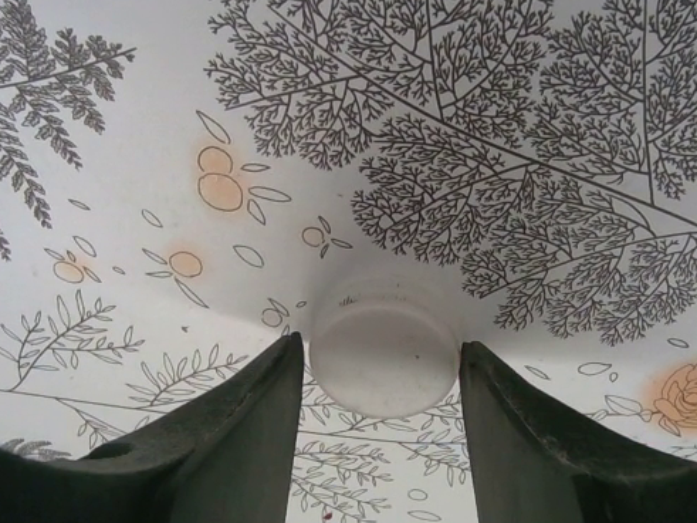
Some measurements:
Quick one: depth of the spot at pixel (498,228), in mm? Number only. 131
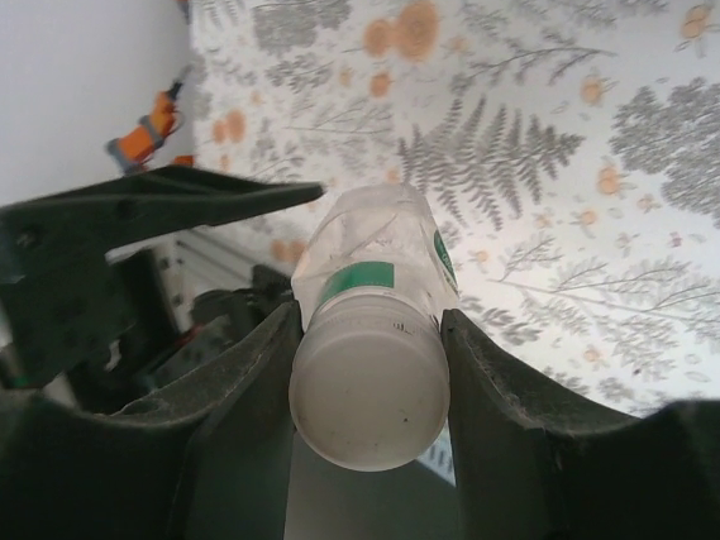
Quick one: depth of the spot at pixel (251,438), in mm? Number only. 89
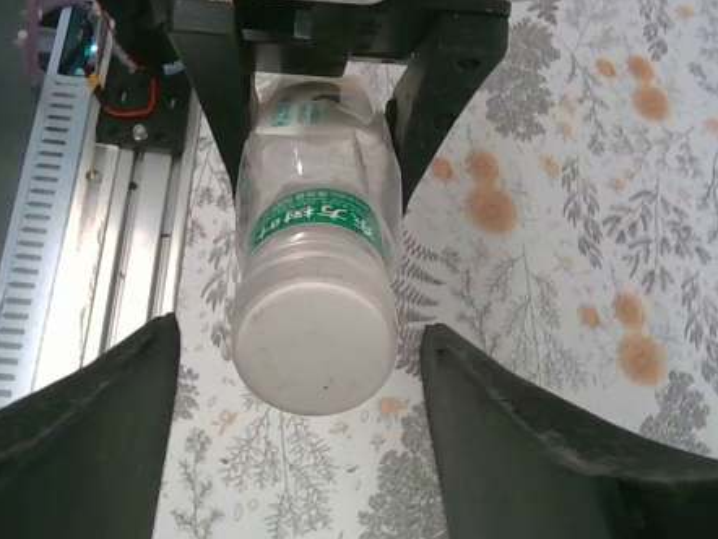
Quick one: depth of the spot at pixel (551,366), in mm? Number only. 526
